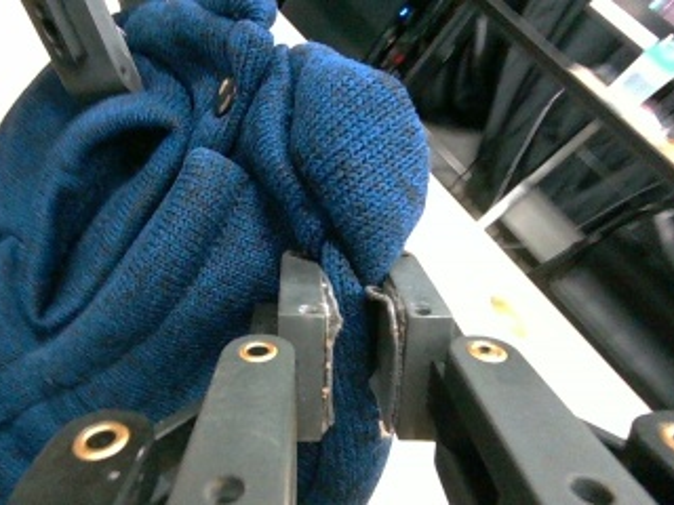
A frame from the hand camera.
what is distance of the garment seen at (177, 234) to the camera
[m] Reply in plain English.
It's about 0.101 m away.
Say whether the spot at (595, 413) is located less than 0.19 m from the camera that shot this. True or false?
False
From where the camera is, is the spot at (22, 358) the more distant one compared to the spot at (205, 297)? True or false?
True
what depth is the spot at (333, 200) at
[m] Reply in plain English.
Roughly 0.091 m from the viewpoint.
Depth ordering question: the spot at (559, 333) in front of the spot at (430, 436) relative to the camera? True or false?
False
For this image, determine the depth of the spot at (580, 102). [m] Reply in plain English.
Looks like 1.095 m.
